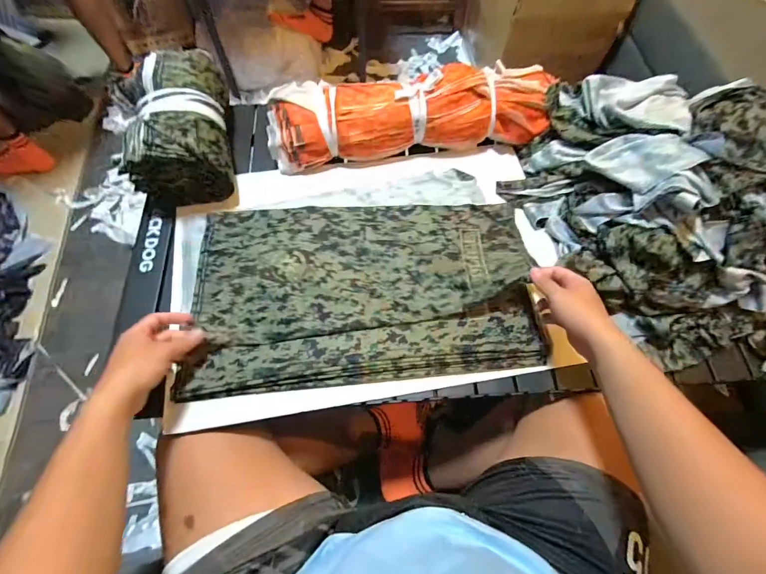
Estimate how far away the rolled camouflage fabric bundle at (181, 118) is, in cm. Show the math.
Opposite edges: (173, 50), (173, 207)
Physical size ≈ 26.3 cm
Apparent size = 207 - 50 = 157 px
Focal length ≈ 370 px
Depth = focal length × physical size / apparent size = 370 × 26.3 / 157 = 62.0 cm
